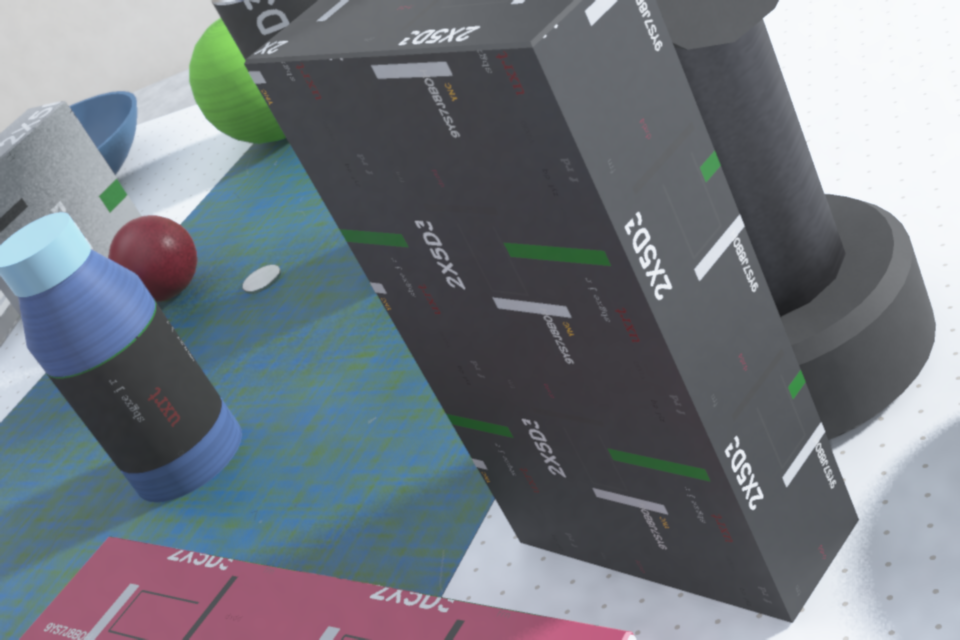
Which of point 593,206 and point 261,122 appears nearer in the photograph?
point 593,206

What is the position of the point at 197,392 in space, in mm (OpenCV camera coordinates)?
(-101, 26, 499)

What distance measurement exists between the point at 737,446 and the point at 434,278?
0.268 feet

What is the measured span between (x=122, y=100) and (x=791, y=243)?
0.559 meters

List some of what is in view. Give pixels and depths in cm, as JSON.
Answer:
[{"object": "box", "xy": [570, 281], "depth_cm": 30.0}, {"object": "bottle", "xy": [117, 361], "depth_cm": 47.5}]

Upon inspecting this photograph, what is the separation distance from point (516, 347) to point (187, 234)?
13.29 inches

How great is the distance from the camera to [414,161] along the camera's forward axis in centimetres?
30.6

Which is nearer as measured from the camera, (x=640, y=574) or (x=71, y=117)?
(x=640, y=574)

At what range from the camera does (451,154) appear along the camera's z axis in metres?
0.296

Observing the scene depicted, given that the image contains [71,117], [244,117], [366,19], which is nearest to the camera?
[366,19]

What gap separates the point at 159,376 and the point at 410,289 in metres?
0.171

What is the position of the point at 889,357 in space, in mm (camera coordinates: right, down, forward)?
(110, 10, 375)

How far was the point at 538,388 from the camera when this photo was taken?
33.9 cm

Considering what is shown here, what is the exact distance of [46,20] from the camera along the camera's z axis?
3836mm

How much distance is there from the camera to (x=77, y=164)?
66.7cm

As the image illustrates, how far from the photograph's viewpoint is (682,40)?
1.046 feet

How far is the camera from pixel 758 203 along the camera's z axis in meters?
0.361

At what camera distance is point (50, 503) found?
1.775 ft
